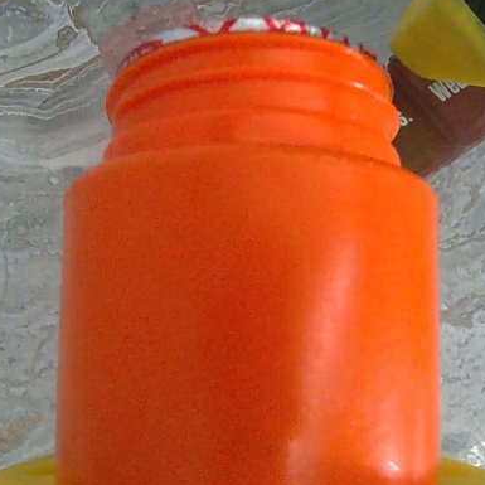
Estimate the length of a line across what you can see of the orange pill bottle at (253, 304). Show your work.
Real span ≈ 5.0 cm
Endpoints: (62, 304), (437, 304)
Apparent span = 437 − 62 = 375 px
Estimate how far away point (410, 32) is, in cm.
13.4
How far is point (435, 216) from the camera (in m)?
0.068
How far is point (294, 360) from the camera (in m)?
0.054
